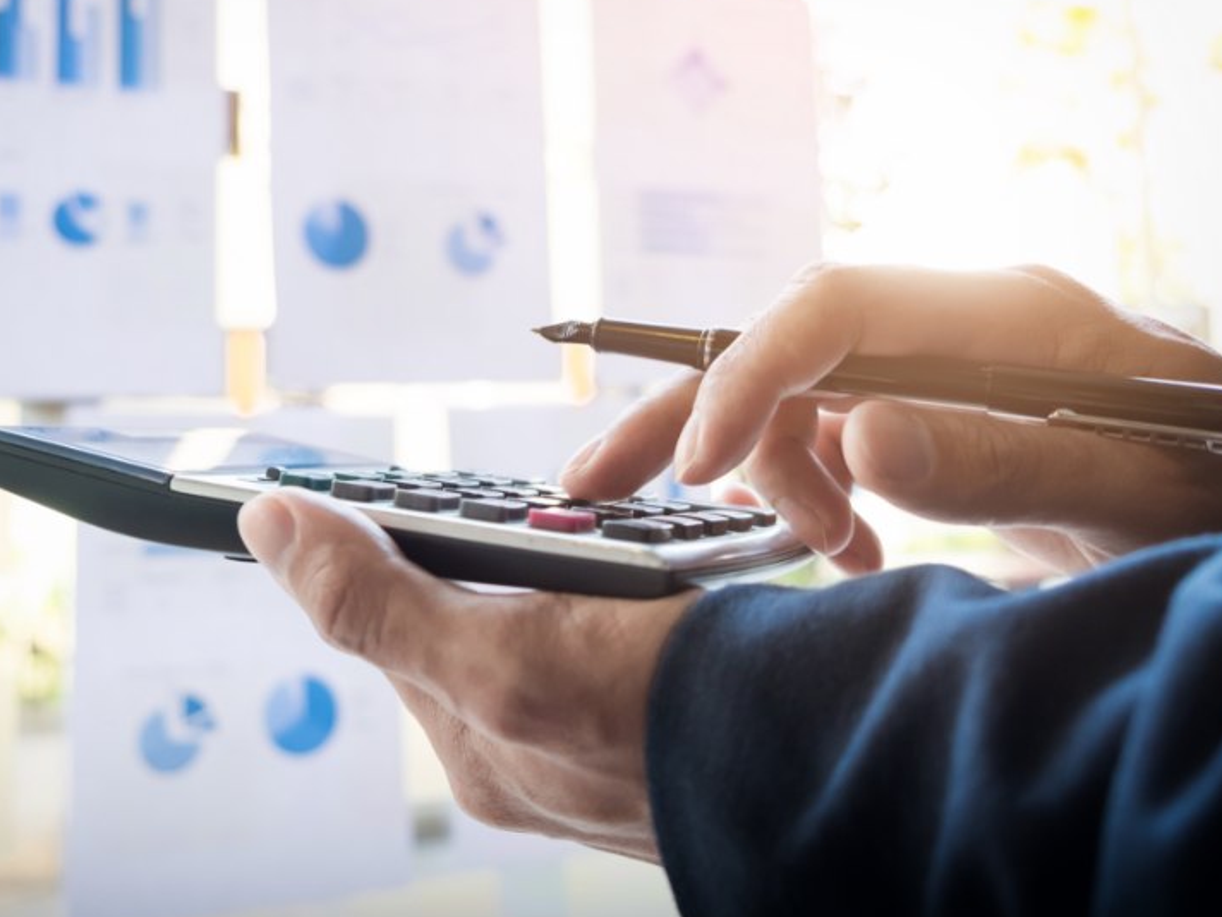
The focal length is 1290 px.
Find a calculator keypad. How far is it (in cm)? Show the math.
Location: (529, 504)
Edges: (265, 476), (773, 524)
Apparent size = √((773 − 265)² + (524 − 476)²) = 510 px
True size ≈ 9.1 cm
Depth = focal length × true size ÷ apparent size = 1290 × 9.1 ÷ 510 = 23.0 cm
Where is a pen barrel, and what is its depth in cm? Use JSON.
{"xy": [1143, 404], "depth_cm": 23.4}
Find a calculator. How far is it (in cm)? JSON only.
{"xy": [393, 495], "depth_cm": 23.3}
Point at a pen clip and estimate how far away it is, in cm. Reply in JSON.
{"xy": [1193, 435], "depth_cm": 23.4}
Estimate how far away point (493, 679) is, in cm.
19.3
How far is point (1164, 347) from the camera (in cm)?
27.3
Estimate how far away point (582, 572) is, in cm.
20.0
